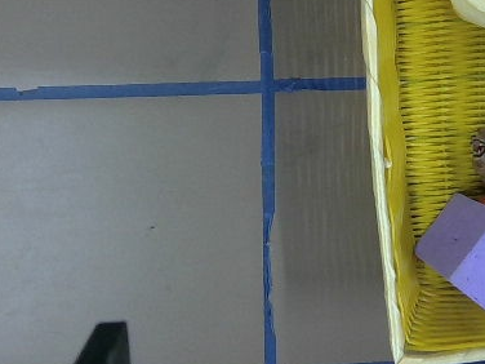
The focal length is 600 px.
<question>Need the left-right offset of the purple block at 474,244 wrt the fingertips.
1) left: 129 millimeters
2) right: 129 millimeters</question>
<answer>2) right: 129 millimeters</answer>
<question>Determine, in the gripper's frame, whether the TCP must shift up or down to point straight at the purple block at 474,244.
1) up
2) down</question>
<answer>2) down</answer>
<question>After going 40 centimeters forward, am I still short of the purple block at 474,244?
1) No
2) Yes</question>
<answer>1) No</answer>
